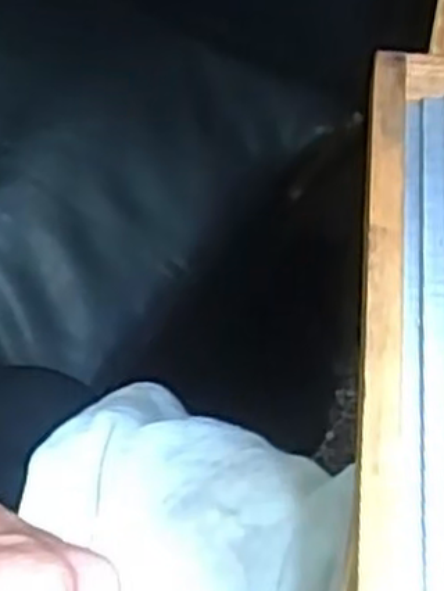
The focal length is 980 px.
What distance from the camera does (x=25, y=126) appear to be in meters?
0.823

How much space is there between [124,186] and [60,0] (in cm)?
22.6

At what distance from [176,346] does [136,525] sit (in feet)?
0.999

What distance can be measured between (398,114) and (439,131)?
0.70 inches

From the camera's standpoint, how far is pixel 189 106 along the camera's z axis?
84.0 centimetres

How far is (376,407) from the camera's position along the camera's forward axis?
0.301 metres

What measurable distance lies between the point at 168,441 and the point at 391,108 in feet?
0.694

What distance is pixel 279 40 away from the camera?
2.829 ft

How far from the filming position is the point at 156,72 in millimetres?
853

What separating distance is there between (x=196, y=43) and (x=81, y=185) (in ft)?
0.596

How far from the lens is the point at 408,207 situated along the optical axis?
1.146 ft

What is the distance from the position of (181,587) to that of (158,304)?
1.129 feet

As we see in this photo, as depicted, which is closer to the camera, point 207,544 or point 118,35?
point 207,544

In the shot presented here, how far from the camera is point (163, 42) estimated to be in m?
0.870

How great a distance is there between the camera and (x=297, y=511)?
0.439 m

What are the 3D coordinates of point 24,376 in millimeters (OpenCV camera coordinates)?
(-132, 53, 666)

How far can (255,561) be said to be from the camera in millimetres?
437

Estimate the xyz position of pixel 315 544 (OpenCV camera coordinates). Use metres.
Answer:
(0.040, 0.105, 0.425)

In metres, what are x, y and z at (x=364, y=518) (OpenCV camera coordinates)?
(0.041, 0.063, 0.284)
